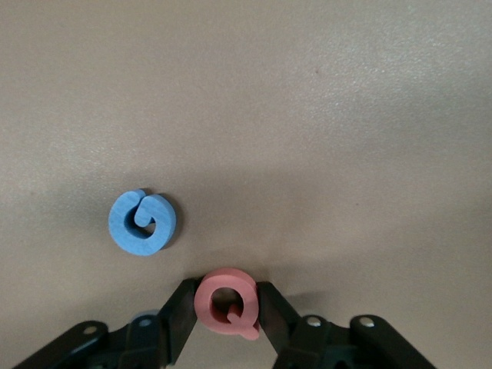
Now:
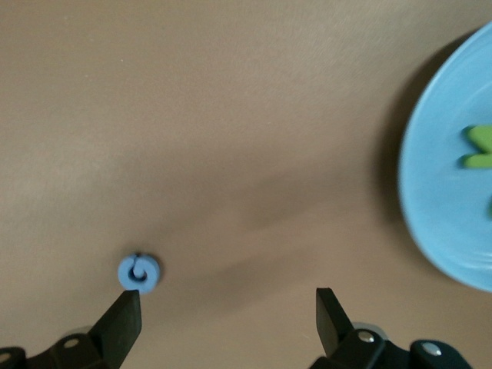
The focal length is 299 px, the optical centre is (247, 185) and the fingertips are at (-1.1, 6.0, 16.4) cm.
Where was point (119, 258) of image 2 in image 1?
[119, 192]
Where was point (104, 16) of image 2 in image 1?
out of view
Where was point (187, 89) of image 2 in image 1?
out of view
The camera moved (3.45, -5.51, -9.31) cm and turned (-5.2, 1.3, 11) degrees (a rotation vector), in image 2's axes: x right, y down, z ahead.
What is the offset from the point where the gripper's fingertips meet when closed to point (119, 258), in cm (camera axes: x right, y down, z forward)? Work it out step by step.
Same point in image 1: (119, 192)
Lens distortion: small
With the camera's turn undone = (119, 192) rotated by (5.2, -1.3, -11) degrees = (112, 190)
Disparity in y = 190 - 258 = -68 px
Pixels from centre = 190 - 185 = 5 px
Depth = (focal length * move down - pixels from centre * move ahead) / disparity = (299 * (-5.51) - 5 * (-9.31)) / (-68) = (-1647.49 - (-46.55)) / (-68) = -1600.94 / (-68) = 23.5 cm
Right of the camera ≈ -10.2 cm
Down from the camera ≈ 5.8 cm
From the fingertips = (right, down, depth) - fingertips = (-10.2, 5.8, 23.5) - (-1.1, 6.0, 16.4) = (-9.1, -0.2, 7.1) cm
Between the fingers? no
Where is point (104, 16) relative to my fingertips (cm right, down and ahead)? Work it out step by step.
Same point in image 1: out of view, so can't triangulate
Depth ≈ 19.9 cm
Right of the camera ≈ -9.7 cm
Down from the camera ≈ -11.4 cm
From the fingertips = (right, down, depth) - fingertips = (-9.7, -11.4, 19.9) - (-1.1, 6.0, 16.4) = (-8.6, -17.4, 3.5) cm
Between the fingers? no
